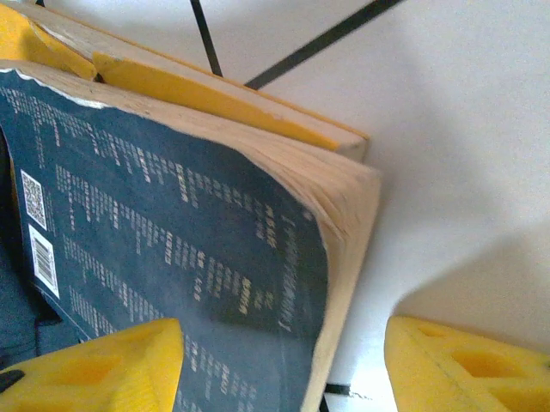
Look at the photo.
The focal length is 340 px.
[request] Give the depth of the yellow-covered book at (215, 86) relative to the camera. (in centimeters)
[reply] 10.3 cm
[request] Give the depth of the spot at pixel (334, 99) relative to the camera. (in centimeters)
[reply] 9.0 cm
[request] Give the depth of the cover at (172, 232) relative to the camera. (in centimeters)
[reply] 10.1 cm
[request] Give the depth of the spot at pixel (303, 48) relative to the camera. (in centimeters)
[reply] 9.3 cm
